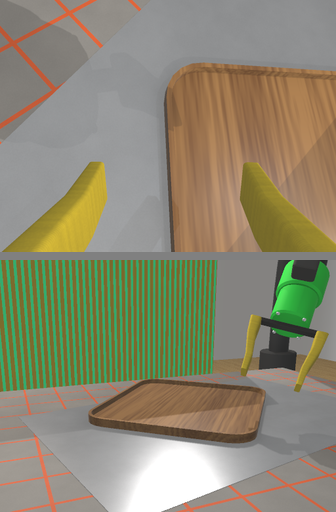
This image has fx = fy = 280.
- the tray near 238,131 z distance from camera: 201 millimetres.
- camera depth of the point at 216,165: 189 millimetres.
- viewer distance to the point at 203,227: 173 millimetres.
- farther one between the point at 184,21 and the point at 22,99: The point at 184,21.
